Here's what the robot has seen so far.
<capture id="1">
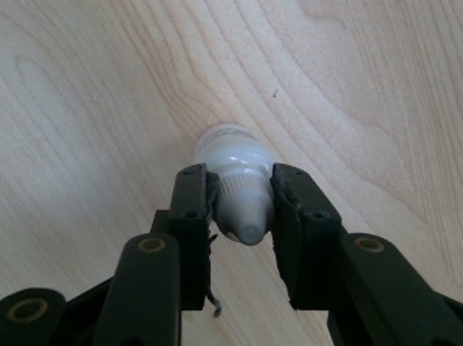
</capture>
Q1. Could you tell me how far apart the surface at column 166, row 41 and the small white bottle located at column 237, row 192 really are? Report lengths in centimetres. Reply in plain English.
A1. I get 8.3cm.

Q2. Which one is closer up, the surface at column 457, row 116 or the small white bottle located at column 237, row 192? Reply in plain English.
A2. Pretty sure it's the small white bottle located at column 237, row 192.

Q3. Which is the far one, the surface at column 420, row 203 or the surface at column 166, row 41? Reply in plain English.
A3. The surface at column 420, row 203 is farther.

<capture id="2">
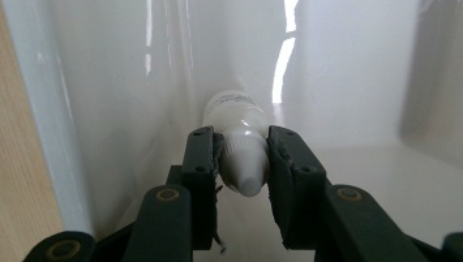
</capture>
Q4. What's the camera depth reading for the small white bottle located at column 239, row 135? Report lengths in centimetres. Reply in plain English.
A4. It's about 10.1cm away.

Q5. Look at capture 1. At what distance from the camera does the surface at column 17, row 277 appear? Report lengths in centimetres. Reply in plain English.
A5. I'd say 16.6cm.

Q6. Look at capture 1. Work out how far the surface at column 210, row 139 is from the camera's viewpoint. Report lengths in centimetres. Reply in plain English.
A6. It's roughly 14.2cm from the lens.

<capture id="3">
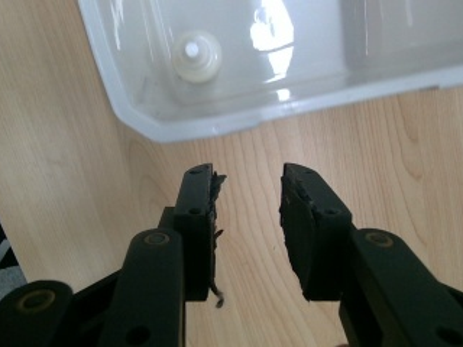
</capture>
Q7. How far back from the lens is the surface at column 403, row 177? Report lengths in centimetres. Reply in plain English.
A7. It's about 26.9cm away.

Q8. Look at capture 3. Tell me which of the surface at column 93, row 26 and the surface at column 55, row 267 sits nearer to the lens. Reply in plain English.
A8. The surface at column 93, row 26 is the nearer one.

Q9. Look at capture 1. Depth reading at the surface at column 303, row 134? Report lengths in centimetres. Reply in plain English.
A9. Depth: 15.9cm.

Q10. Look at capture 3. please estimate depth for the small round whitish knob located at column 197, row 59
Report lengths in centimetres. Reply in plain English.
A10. Estimated at 23.1cm.

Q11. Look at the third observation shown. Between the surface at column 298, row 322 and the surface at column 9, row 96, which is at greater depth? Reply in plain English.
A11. The surface at column 298, row 322, I'd say.

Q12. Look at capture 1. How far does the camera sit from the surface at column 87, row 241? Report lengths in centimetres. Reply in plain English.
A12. It's roughly 16.4cm from the lens.

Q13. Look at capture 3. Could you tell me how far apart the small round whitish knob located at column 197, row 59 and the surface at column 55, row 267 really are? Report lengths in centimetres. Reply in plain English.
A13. That's roughly 20.8cm.

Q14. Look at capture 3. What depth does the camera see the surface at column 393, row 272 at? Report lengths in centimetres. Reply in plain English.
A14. Around 6.1cm.

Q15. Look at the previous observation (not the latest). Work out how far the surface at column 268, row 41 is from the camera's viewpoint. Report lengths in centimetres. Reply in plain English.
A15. The depth is 16.4cm.

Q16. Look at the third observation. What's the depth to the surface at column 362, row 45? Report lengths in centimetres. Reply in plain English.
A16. The depth is 23.8cm.

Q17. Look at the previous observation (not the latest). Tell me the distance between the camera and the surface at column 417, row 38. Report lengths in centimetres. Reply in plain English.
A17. It's 16.8cm away.

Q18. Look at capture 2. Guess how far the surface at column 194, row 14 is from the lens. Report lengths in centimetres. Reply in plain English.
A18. Estimated at 15.8cm.

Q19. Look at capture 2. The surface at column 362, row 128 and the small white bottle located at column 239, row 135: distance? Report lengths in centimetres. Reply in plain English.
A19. Roughly 11.5cm.

